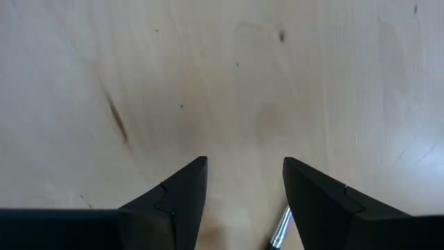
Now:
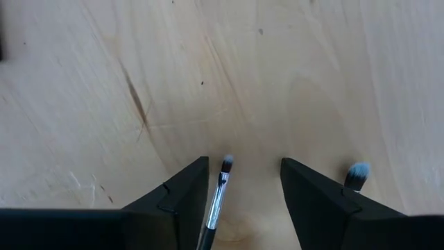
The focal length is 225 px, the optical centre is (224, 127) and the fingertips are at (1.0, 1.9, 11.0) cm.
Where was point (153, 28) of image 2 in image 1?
[136, 54]
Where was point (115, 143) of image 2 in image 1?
[97, 158]
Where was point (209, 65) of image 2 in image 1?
[189, 92]
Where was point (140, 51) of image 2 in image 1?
[122, 74]
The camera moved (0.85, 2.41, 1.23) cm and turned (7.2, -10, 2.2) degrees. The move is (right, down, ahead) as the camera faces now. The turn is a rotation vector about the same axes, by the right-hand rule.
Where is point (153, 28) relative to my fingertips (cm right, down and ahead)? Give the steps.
In image 1: (136, 54)
Lens distortion: small
With the camera's turn undone = (136, 54) rotated by (-7.2, 10, -2.2) degrees = (179, 89)
Shift in y = 89 - 28 = 61 px
Pixels from centre = 89 - 127 = -38 px
Depth = (focal length * move down - pixels from centre * move ahead) / shift = (225 * 2.41 - (-38) * 1.23) / 61 = (542.25 - (-46.74)) / 61 = 588.99 / 61 = 9.7 cm
Right of the camera = (x - centre x) * depth / focal length = (153 - 224) * 9.7 / 225 = -3.1 cm
Down from the camera = (y - centre y) * depth / focal length = (28 - 127) * 9.7 / 225 = -4.3 cm
From the fingertips = (right, down, depth) - fingertips = (-3.1, -4.3, 9.7) - (1.0, 1.9, 11.0) = (-4.1, -6.2, -1.3) cm
Between the fingers? no
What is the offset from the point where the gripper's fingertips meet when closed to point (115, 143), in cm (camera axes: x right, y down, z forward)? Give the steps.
In image 1: (97, 158)
Lens distortion: small
With the camera's turn undone = (97, 158) rotated by (-7.2, 10, -2.2) degrees = (144, 188)
Shift in y = 188 - 143 = 45 px
Pixels from centre = 188 - 127 = 61 px
Depth = (focal length * move down - pixels from centre * move ahead) / shift = (225 * 2.41 - 61 * 1.23) / 45 = (542.25 - 75.03) / 45 = 467.22 / 45 = 10.4 cm
Right of the camera = (x - centre x) * depth / focal length = (115 - 224) * 10.4 / 225 = -5.0 cm
Down from the camera = (y - centre y) * depth / focal length = (143 - 127) * 10.4 / 225 = 0.7 cm
From the fingertips = (right, down, depth) - fingertips = (-5.0, 0.7, 10.4) - (1.0, 1.9, 11.0) = (-6.0, -1.2, -0.6) cm
Between the fingers? no
